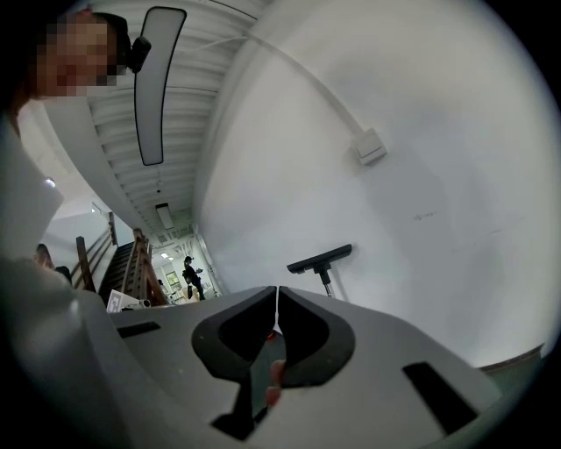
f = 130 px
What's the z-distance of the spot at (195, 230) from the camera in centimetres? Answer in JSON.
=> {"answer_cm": 327.9}
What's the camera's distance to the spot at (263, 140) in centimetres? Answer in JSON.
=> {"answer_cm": 68.4}
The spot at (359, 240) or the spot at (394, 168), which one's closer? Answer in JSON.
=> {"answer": "spot at (394, 168)"}
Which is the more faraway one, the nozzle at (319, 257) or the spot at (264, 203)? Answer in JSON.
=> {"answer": "spot at (264, 203)"}
